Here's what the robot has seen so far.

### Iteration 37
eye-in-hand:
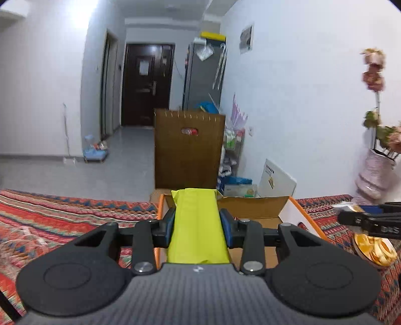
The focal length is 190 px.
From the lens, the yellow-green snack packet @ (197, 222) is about 11 centimeters away.
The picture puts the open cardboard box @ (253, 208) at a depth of 43 centimeters.
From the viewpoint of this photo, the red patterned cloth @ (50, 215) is 34 centimeters away.

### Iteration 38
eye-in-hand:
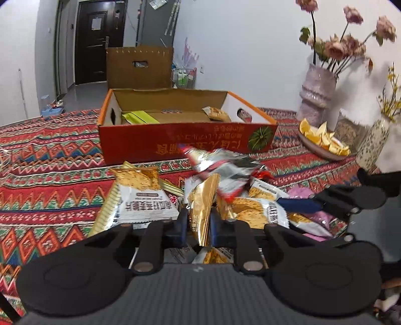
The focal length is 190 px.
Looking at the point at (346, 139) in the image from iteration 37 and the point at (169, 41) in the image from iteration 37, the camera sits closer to the point at (346, 139) in the image from iteration 37.
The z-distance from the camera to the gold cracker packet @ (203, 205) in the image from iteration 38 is 14 centimeters.
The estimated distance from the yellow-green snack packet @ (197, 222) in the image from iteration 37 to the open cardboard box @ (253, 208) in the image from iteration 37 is 35 centimeters.
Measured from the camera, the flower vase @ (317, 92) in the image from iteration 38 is 52 centimeters away.
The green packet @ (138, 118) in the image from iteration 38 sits 37 centimeters from the camera.
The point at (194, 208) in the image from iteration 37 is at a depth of 13 centimeters.
